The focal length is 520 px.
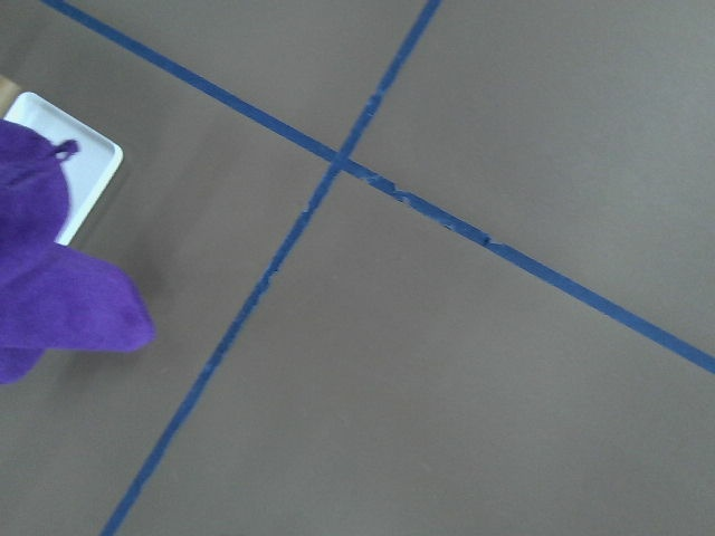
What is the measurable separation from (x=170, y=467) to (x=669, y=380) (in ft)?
1.188

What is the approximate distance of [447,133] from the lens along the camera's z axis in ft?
1.284

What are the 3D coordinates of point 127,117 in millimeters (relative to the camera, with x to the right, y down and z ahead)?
(-190, -122, 425)

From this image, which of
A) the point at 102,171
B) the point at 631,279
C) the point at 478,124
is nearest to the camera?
the point at 631,279

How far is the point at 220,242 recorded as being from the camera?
1.320ft

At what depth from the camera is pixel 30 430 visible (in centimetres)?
40.3

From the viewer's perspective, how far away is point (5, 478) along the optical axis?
0.401 m

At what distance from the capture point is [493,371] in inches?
14.43

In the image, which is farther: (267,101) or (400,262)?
(267,101)

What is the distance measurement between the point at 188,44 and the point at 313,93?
117mm

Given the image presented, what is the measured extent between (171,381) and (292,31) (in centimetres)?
29.2

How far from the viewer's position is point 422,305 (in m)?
0.378

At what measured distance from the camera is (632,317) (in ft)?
1.179

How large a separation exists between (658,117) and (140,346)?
414mm

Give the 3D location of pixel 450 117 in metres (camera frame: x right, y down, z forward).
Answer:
(0.070, -0.113, 0.392)

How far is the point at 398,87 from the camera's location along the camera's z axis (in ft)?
1.314

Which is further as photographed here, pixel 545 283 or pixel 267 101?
pixel 267 101

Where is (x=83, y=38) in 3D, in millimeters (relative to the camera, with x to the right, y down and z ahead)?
(-235, -195, 439)

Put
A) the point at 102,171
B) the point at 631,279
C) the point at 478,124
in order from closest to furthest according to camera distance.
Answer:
the point at 631,279 < the point at 478,124 < the point at 102,171

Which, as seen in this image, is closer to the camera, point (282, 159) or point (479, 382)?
point (479, 382)

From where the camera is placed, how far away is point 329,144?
0.402m

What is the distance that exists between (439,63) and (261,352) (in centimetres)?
26.0
